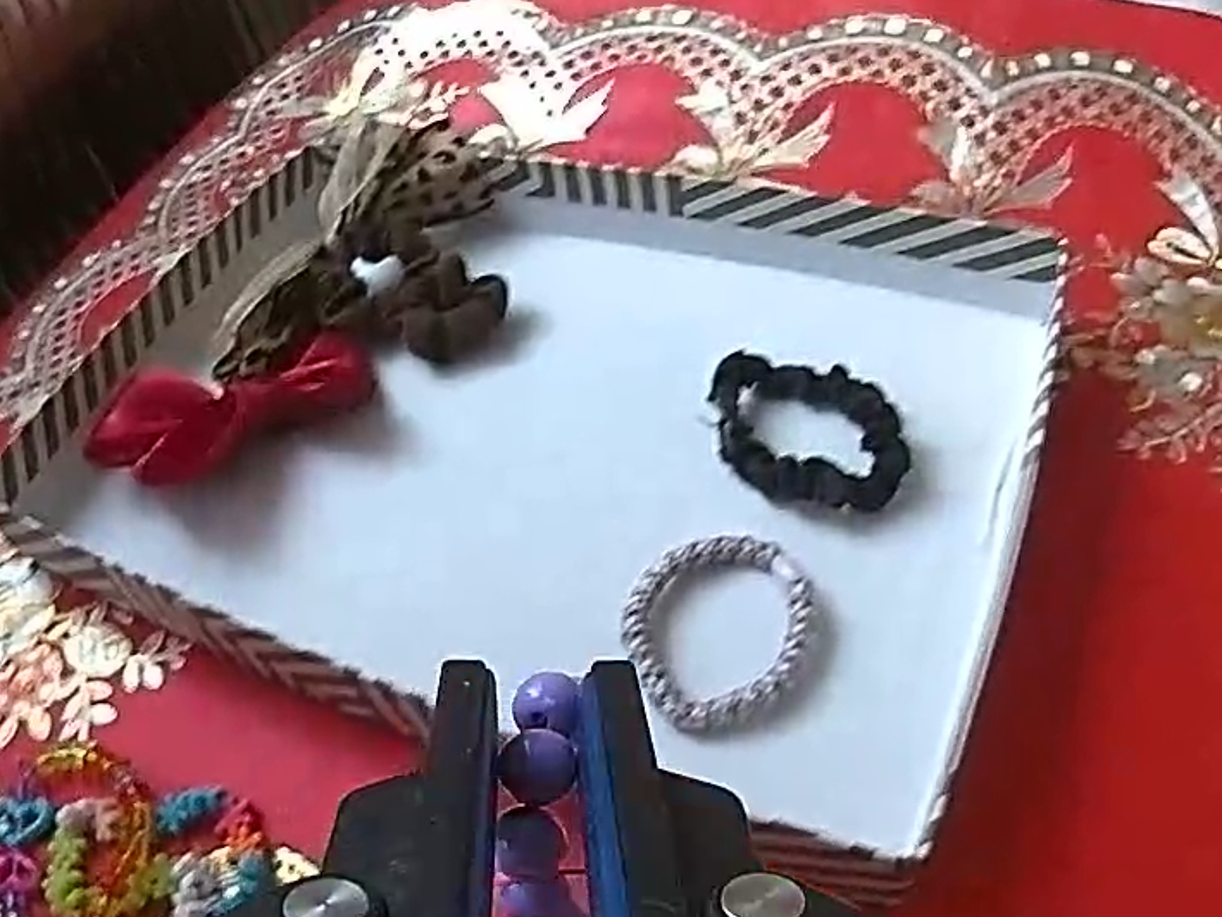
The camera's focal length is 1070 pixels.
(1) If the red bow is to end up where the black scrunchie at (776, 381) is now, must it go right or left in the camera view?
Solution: right
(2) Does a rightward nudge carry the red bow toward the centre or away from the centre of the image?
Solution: toward the centre
